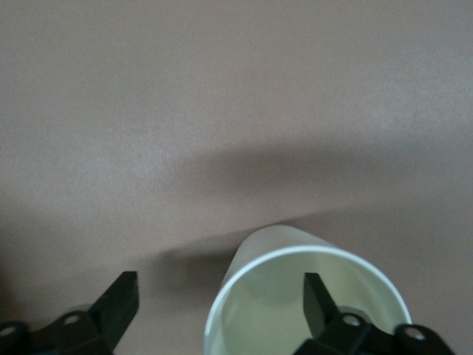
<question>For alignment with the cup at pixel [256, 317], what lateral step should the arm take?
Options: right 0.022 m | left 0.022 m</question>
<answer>right 0.022 m</answer>
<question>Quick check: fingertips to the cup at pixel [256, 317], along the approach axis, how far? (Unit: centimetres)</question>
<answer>1.4 cm</answer>
